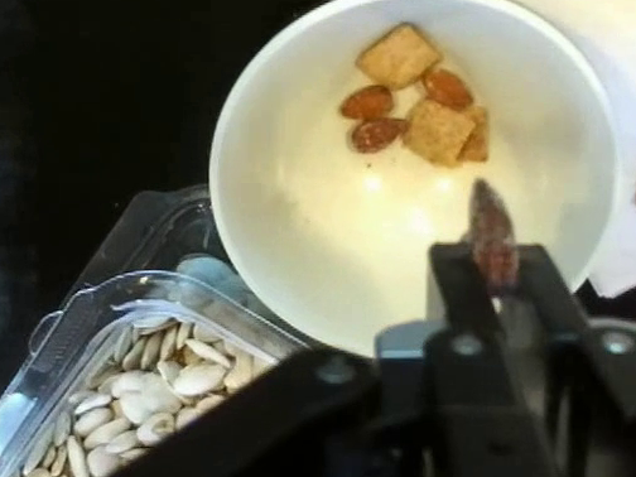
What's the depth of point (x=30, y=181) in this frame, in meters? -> I'd estimate 0.333 m.
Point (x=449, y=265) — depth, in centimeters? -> Close to 15.8 cm.
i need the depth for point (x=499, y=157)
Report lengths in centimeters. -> About 29.5 cm.
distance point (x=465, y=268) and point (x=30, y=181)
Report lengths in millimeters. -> Roughly 219 mm in a straight line.
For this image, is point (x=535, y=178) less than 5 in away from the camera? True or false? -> false
